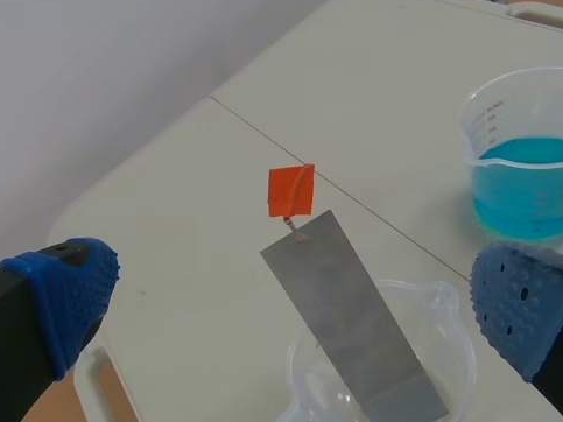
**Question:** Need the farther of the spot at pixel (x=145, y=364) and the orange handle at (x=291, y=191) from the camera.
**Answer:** The spot at pixel (x=145, y=364).

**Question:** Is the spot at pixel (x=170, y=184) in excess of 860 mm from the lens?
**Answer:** No.

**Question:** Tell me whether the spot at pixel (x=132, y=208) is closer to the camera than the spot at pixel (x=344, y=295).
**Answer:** No.

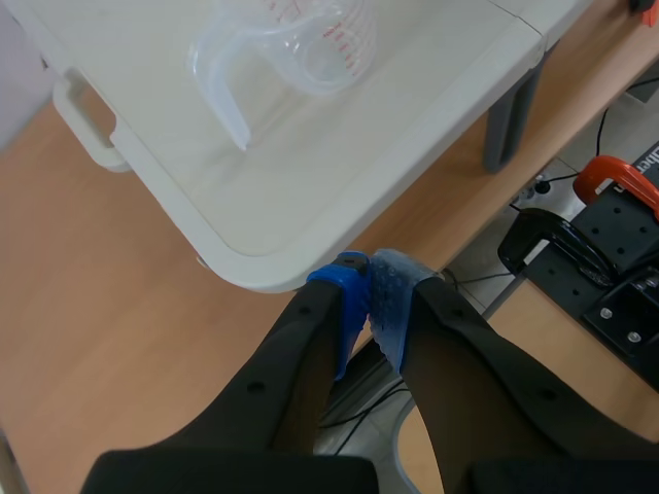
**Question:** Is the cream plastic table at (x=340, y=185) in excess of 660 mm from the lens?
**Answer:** No.

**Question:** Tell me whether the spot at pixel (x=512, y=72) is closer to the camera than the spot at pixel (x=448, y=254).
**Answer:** Yes.

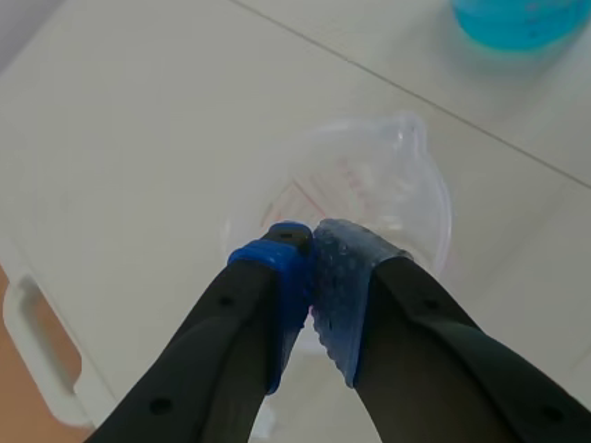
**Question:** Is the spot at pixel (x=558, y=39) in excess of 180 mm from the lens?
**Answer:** Yes.

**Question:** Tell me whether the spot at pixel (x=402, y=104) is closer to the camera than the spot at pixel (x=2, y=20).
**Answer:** Yes.

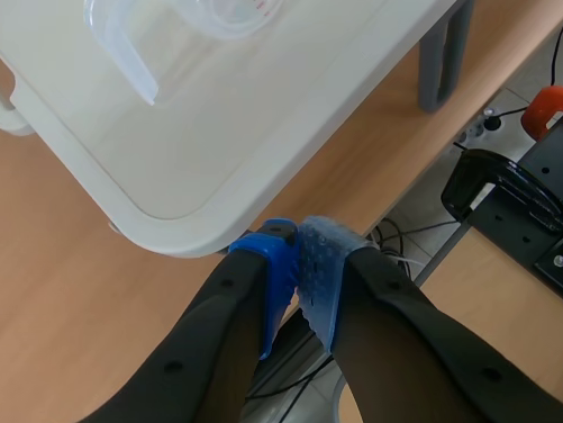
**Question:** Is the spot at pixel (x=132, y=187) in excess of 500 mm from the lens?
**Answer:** No.

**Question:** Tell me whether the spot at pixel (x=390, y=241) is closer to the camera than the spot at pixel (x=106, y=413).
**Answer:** No.

